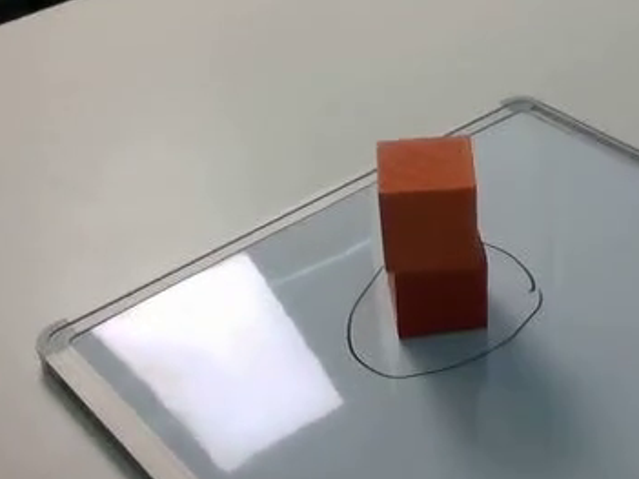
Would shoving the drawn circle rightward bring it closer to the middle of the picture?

no

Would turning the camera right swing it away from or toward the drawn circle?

toward

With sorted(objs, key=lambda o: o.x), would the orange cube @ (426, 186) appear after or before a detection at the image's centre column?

after

